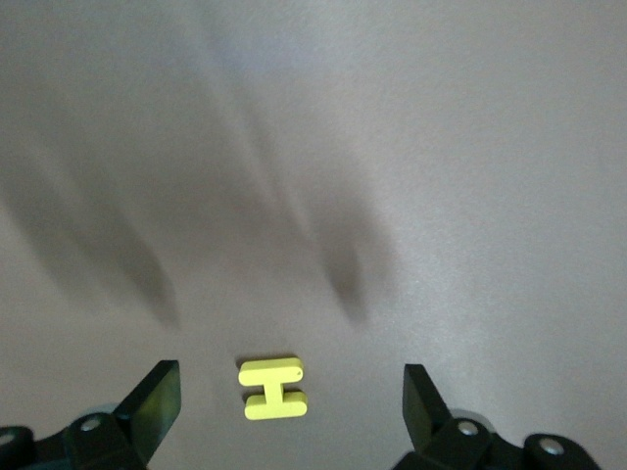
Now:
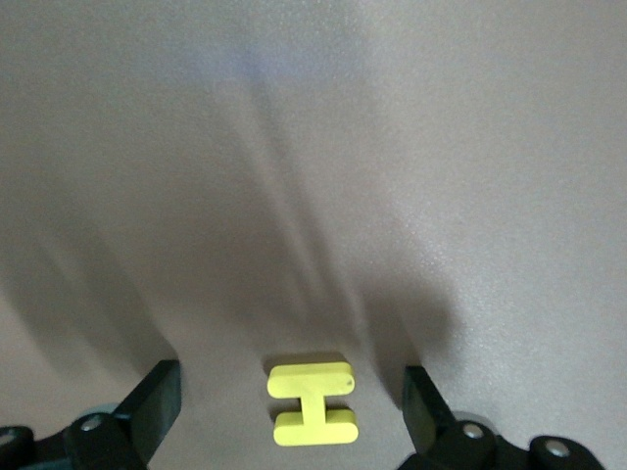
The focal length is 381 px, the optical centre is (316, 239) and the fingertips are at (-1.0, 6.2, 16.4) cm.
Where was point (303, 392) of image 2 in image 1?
[266, 381]
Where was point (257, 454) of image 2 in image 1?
[233, 426]
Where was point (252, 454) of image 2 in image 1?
[229, 426]
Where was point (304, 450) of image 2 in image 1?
[268, 422]
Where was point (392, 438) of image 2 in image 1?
[334, 410]
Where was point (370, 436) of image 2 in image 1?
[317, 410]
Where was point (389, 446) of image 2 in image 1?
[333, 417]
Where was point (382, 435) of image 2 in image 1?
[327, 409]
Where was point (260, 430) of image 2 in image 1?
[235, 408]
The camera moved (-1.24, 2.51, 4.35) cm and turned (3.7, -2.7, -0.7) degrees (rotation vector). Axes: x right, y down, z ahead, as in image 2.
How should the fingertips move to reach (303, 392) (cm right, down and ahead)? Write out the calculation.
Same point in image 1: (266, 381)
Lens distortion: small
Corrected for the turn = (266, 381) rotated by (-3.7, 2.7, 0.7) degrees = (281, 408)
Disparity in x = 281 - 303 = -22 px
Pixels from centre = 281 - 316 = -35 px
Depth = (focal length * move right - pixels from centre * move ahead) / disparity = (381 * (-1.24) - (-35) * 4.35) / (-22) = (-472.44 - (-152.25)) / (-22) = -320.19 / (-22) = 14.6 cm
Right of the camera = (x - centre x) * depth / focal length = (303 - 316) * 14.6 / 381 = -0.5 cm
Down from the camera = (y - centre y) * depth / focal length = (392 - 239) * 14.6 / 381 = 5.9 cm
Offset = (right, down, depth) - fingertips = (-0.5, 5.9, 14.6) - (-1.0, 6.2, 16.4) = (0.5, -0.3, -1.8) cm
Between the fingers? yes
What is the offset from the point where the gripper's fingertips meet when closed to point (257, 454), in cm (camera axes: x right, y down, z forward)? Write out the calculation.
Same point in image 1: (233, 426)
Lens distortion: small, but the point shifts too little to triangulate reliably
Estimated depth: about 15.0 cm
Right of the camera: about -2.4 cm
Down from the camera: about 8.6 cm
Offset = (right, down, depth) - fingertips = (-2.4, 8.6, 15.0) - (-1.0, 6.2, 16.4) = (-1.4, 2.4, -1.4) cm
Between the fingers? no
